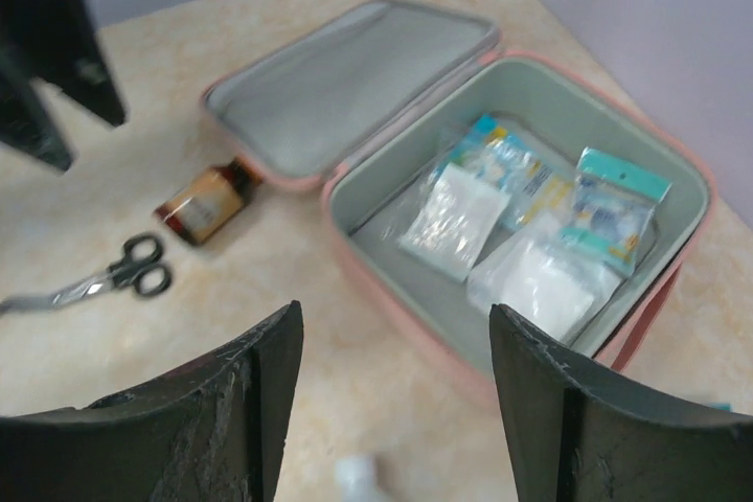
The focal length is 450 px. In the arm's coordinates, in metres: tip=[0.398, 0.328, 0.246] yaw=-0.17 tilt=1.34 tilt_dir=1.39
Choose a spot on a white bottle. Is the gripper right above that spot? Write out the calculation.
White bottle: pixel (354, 471)
Going straight down, the gripper lands at: (383, 413)
Error right in the image ≈ -0.019 m
Error up in the image ≈ -0.042 m
Image right, in the arm's axes = (cos(yaw), sin(yaw)) = (cos(-0.17), sin(-0.17)) = (0.986, -0.169)
Image up, in the arm's axes = (-sin(yaw), cos(yaw)) = (0.169, 0.986)
Move = error right × image right + error up × image up = -0.019 × (0.986, -0.169) + (-0.042) × (0.169, 0.986) = (-0.026, -0.038) m
Target = tip + move = (0.398, 0.328) + (-0.026, -0.038) = (0.372, 0.290) m
Length of the move = √((-0.026)² + (-0.038)²) = 0.046 m
Lined up (within 0.02 m)? 0.046 ≥ 0.02, so no
